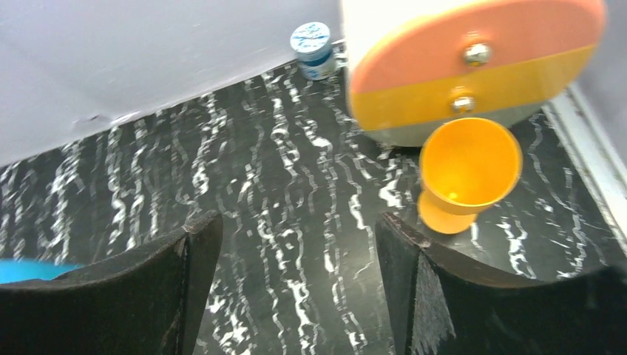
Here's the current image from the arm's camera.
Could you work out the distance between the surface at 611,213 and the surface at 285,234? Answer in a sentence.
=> A straight line from the surface at 611,213 to the surface at 285,234 would be 16.4 inches long.
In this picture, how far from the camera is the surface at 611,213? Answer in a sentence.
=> The surface at 611,213 appears at a camera distance of 15.1 inches.
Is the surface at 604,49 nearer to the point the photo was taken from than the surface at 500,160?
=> No
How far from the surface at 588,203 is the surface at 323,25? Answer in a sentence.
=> The Euclidean distance from the surface at 323,25 to the surface at 588,203 measures 17.2 inches.
